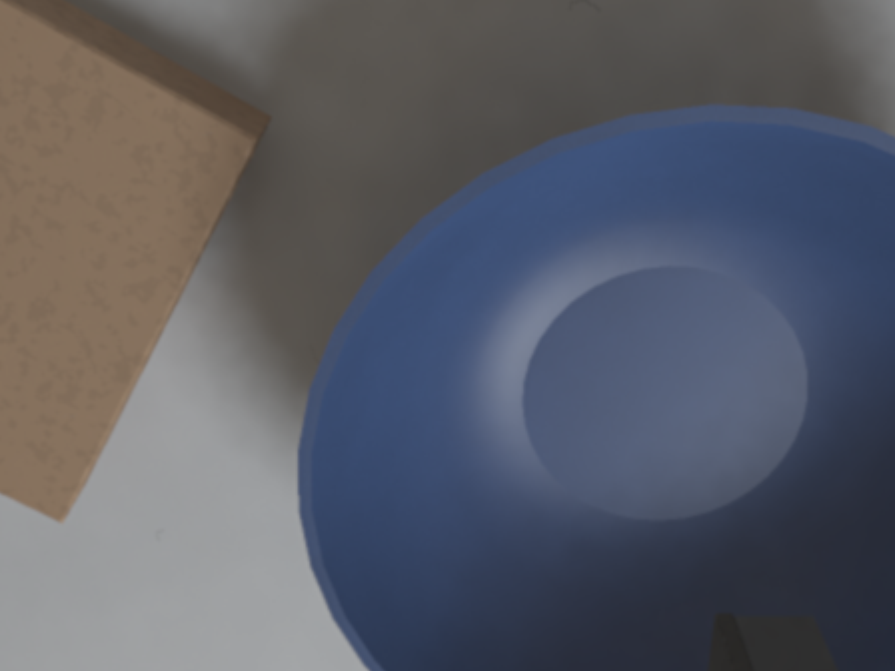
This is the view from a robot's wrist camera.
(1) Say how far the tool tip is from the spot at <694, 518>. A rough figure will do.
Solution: 197 millimetres
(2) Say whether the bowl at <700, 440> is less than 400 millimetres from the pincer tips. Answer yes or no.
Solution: yes
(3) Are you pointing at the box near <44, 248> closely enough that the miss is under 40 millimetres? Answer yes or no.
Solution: no
